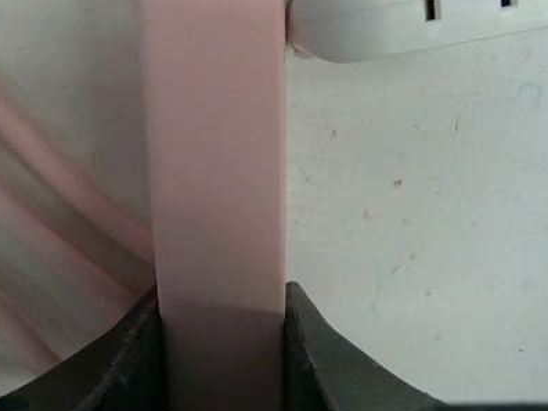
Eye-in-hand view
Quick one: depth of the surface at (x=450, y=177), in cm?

The camera is 19.7 cm from the surface at (x=450, y=177).

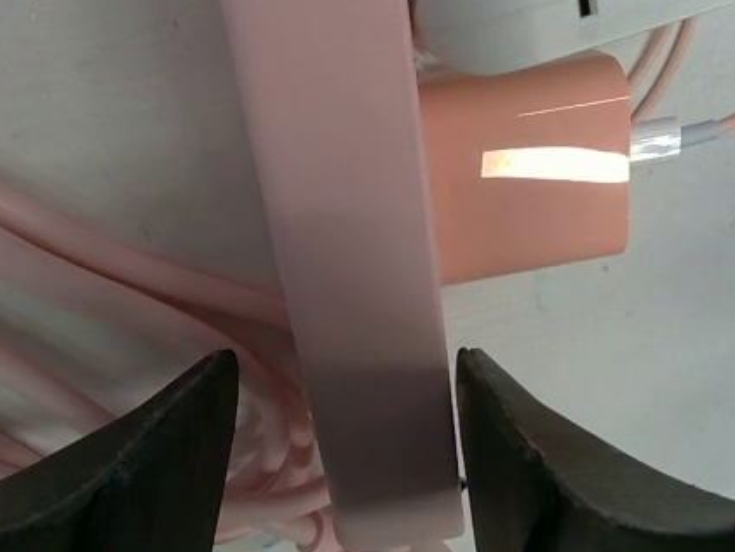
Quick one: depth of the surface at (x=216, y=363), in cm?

The camera is 13.3 cm from the surface at (x=216, y=363).

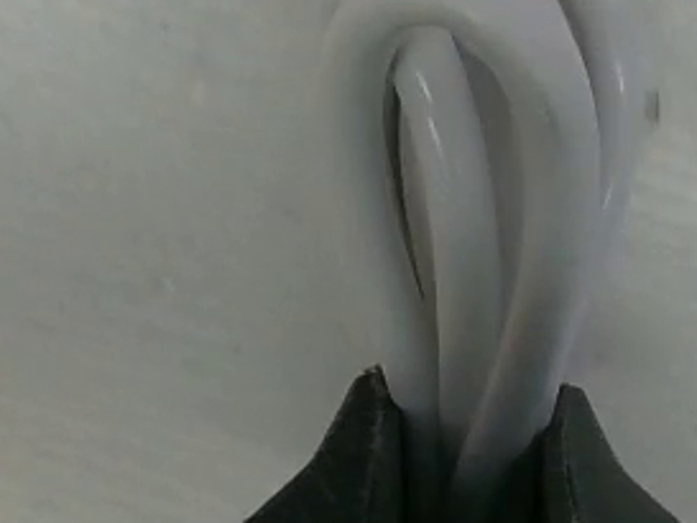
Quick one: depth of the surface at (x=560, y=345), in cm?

The camera is 13.1 cm from the surface at (x=560, y=345).

